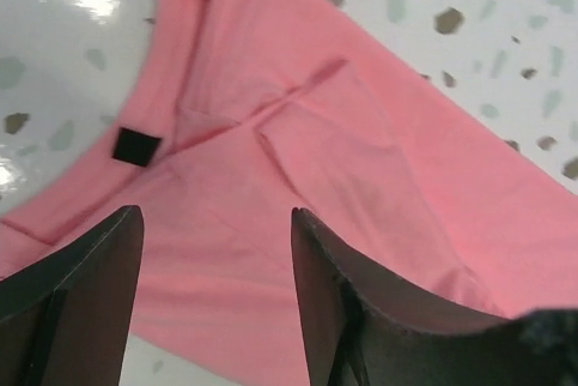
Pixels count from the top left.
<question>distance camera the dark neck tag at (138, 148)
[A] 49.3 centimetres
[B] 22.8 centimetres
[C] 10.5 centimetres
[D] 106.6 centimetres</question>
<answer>[B] 22.8 centimetres</answer>
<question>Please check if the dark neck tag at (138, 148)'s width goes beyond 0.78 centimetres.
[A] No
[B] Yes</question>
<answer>[B] Yes</answer>
